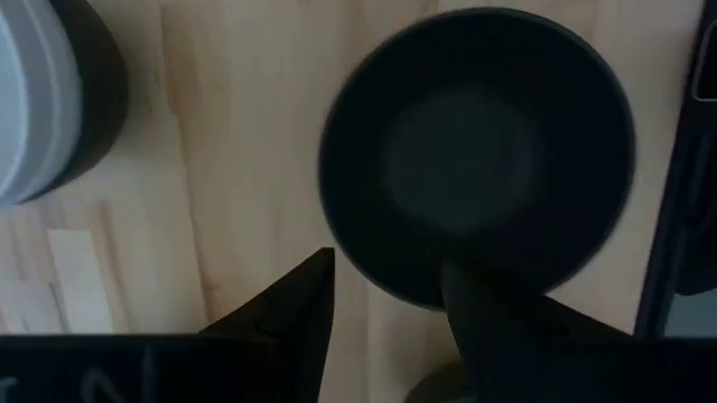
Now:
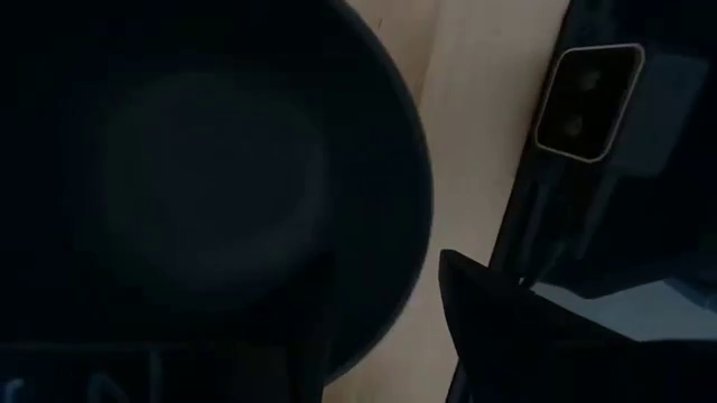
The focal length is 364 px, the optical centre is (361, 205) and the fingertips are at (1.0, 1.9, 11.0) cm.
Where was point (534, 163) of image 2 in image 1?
[695, 117]
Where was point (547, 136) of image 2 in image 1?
[706, 91]
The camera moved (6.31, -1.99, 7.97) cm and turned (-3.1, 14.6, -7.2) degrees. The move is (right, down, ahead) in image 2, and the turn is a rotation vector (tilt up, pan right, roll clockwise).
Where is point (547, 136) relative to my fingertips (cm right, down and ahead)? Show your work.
Same point in image 1: (706, 91)
Lens distortion: small, but there's too little parallax to triangulate reliably
Depth ≈ 16.4 cm
Right of the camera ≈ 8.5 cm
Down from the camera ≈ -3.2 cm
Offset = (right, down, depth) − fingertips = (8.5, -3.2, 16.4) − (1.0, 1.9, 11.0) = (7.5, -5.1, 5.4) cm
Between the fingers? no
